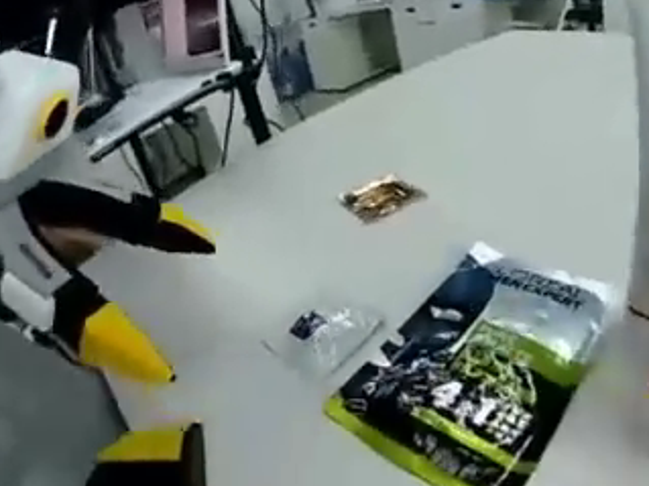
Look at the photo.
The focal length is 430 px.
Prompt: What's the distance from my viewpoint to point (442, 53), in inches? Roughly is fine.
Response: 106 in

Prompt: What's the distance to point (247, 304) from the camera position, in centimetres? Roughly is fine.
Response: 34 cm

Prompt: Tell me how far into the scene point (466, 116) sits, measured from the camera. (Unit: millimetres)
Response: 527 mm

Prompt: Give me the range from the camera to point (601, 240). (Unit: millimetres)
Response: 260 mm

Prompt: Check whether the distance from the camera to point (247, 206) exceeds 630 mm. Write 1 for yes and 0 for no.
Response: 0

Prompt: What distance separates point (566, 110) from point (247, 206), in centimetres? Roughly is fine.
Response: 42 cm

